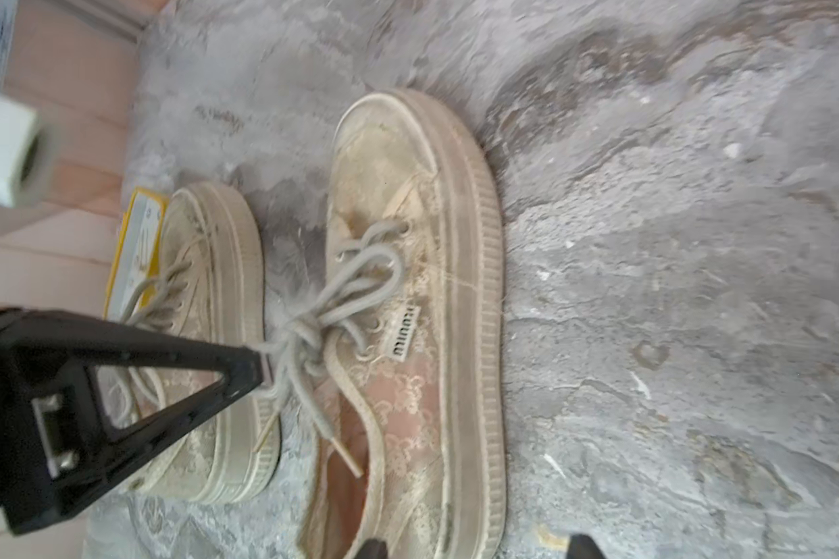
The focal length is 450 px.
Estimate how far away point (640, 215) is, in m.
0.21
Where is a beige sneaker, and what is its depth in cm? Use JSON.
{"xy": [405, 408], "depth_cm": 20.0}
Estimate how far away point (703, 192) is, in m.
0.20
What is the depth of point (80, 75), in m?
0.61
